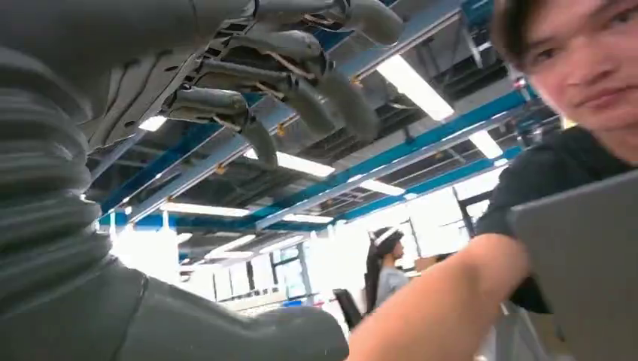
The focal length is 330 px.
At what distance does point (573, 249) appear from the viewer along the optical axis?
156mm

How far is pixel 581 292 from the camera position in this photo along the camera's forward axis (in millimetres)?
156

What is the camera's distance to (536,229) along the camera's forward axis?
16.2 centimetres

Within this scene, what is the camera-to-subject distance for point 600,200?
0.149 metres

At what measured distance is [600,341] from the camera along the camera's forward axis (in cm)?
15.5

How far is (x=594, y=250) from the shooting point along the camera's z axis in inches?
6.00

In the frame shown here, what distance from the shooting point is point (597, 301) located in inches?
6.05

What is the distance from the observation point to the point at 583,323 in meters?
0.157

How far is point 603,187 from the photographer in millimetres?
148
